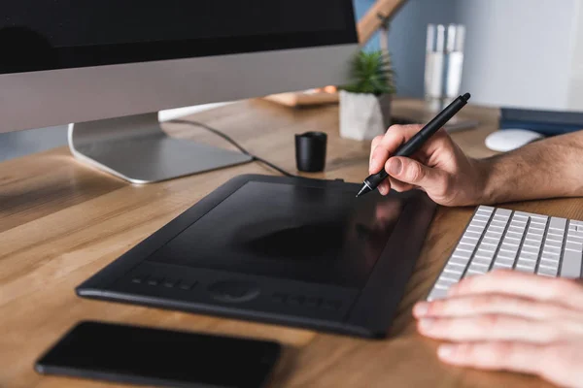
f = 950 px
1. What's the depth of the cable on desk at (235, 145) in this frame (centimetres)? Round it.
approx. 123 cm
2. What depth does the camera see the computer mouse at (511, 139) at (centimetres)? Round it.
approx. 121 cm
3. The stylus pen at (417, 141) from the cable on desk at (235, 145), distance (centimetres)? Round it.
approx. 32 cm
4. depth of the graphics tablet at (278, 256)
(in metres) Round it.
approx. 0.86 m
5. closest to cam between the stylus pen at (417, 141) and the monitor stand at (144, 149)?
the stylus pen
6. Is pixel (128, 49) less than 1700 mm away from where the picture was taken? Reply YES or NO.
YES
